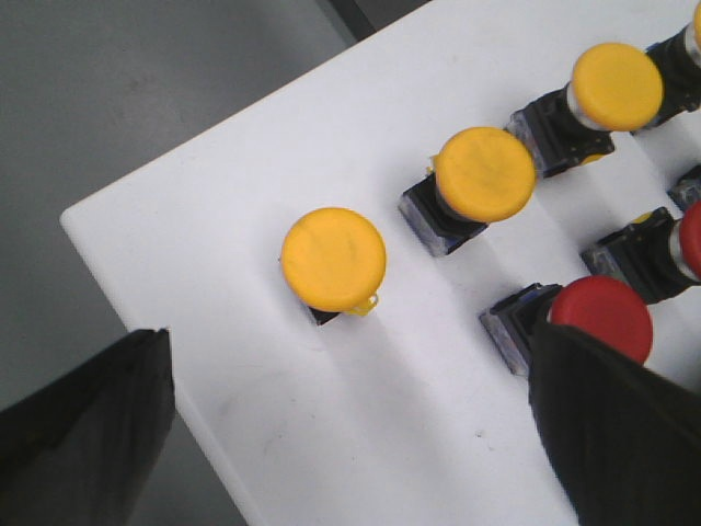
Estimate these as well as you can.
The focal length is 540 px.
The estimated width of the yellow button at column 485, row 170 is 3.7 cm.
Looking through the camera, the yellow button at column 485, row 170 is about 20.3 cm away.
